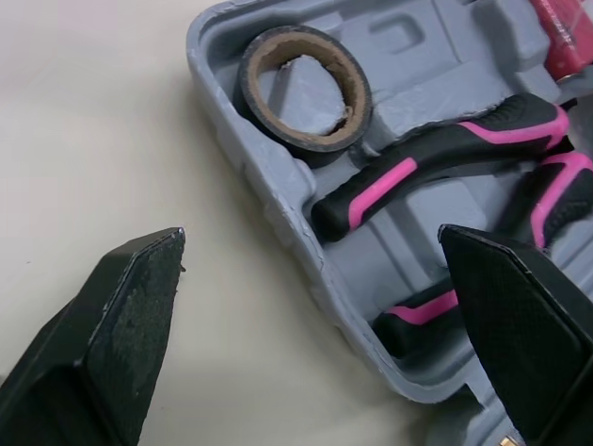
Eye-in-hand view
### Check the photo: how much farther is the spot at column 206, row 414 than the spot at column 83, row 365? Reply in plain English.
by 38 millimetres

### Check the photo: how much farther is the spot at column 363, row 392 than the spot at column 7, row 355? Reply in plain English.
by 22 millimetres

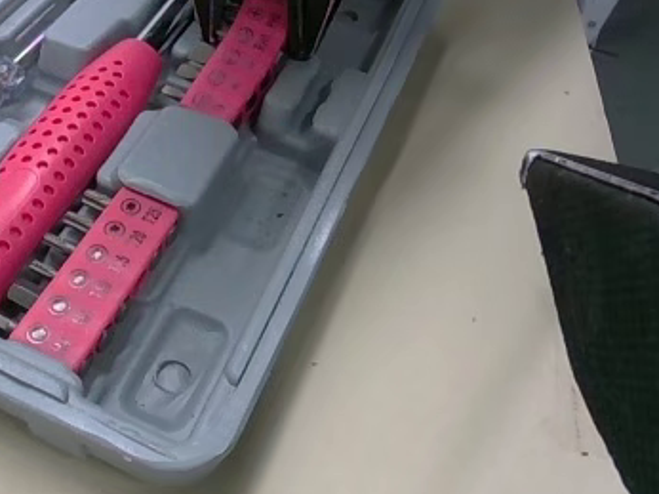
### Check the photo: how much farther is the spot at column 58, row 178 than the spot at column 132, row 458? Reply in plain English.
by 43 millimetres

